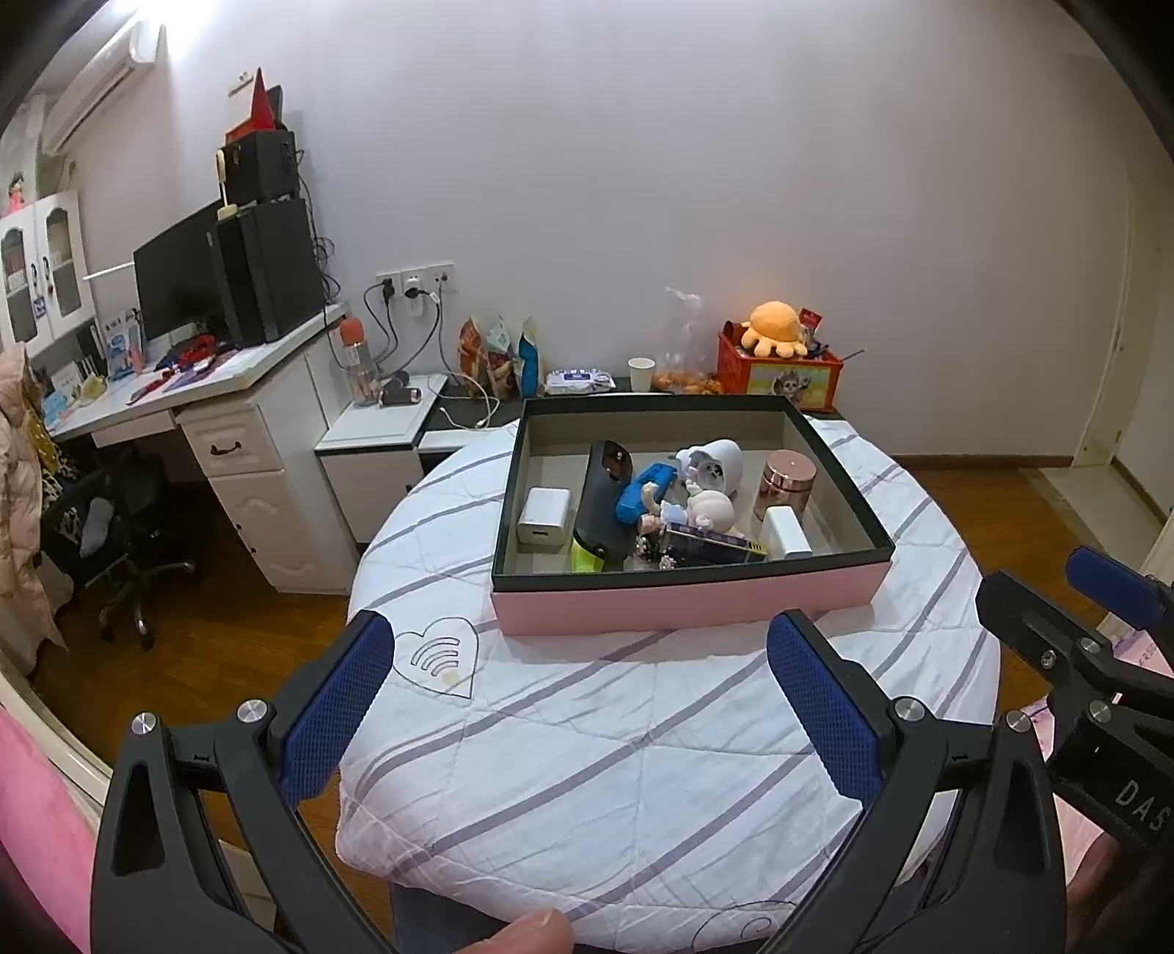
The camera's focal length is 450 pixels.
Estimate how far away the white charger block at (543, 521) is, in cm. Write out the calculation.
Real size: about 5.2 cm
Edges: (542, 547), (546, 487)
Size in the image = sqrt((546 - 542)^2 + (547 - 487)^2) = 60 px
Distance from the camera = focal length * real size / size in the image = 450 * 5.2 / 60 = 39.0 cm
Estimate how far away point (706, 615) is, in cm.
28.8
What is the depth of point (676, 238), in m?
1.121
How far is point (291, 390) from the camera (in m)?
0.960
